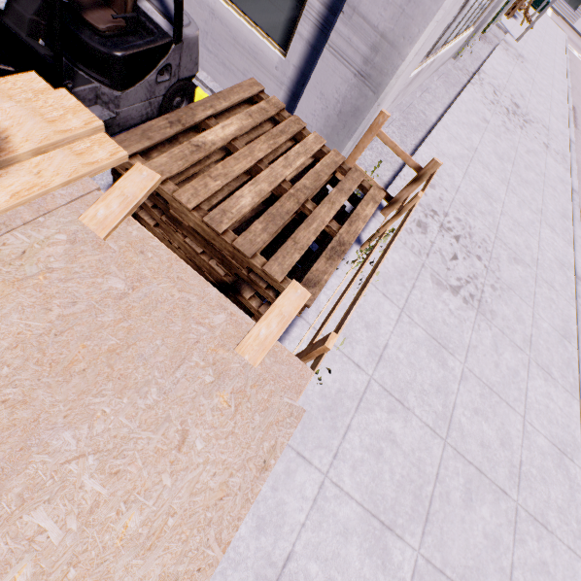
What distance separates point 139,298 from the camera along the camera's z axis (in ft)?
4.67

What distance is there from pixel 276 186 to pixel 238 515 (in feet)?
8.25

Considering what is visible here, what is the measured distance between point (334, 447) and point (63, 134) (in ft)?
10.9

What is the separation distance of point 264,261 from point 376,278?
2591 millimetres

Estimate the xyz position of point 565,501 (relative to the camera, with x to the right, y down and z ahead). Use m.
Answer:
(3.84, 2.95, 4.21)

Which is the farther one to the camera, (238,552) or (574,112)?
(574,112)

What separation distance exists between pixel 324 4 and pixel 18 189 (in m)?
4.11

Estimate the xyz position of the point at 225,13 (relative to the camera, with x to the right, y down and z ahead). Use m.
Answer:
(-0.90, -3.86, 4.44)

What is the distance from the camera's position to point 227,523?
1.18 meters

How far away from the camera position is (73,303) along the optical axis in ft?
4.28

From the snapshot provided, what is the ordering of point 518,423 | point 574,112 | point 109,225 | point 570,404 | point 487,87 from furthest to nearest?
point 574,112, point 487,87, point 570,404, point 518,423, point 109,225

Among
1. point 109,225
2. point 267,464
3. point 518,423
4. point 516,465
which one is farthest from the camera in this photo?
point 518,423

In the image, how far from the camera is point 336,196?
3.17 m

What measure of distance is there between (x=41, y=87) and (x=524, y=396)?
21.4 feet

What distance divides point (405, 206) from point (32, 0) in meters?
4.07

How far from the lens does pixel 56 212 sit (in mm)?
1446

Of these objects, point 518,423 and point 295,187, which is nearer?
point 295,187

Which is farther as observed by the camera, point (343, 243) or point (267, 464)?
point (343, 243)

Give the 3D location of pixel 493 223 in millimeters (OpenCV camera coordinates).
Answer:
(4571, -1490, 6985)

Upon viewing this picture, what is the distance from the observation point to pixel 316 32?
4.01m

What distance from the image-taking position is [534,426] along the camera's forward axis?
463cm

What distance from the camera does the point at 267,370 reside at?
5.20 feet

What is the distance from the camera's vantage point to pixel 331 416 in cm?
335
